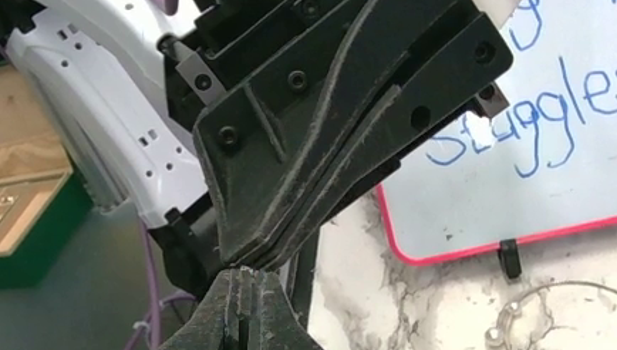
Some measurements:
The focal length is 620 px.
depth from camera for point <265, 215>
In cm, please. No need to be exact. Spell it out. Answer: fifteen centimetres
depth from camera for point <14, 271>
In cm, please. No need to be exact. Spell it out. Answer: seventy-seven centimetres
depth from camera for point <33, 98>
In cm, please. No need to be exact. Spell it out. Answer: eighty-seven centimetres
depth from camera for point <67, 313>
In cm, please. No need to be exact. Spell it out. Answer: seventy-one centimetres
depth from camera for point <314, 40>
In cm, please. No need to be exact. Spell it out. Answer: twenty-one centimetres
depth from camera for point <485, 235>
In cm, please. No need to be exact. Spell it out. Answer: fifty-five centimetres
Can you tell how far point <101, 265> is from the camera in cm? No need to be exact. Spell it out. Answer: seventy-seven centimetres
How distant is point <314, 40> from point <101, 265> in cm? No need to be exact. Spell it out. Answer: sixty-four centimetres
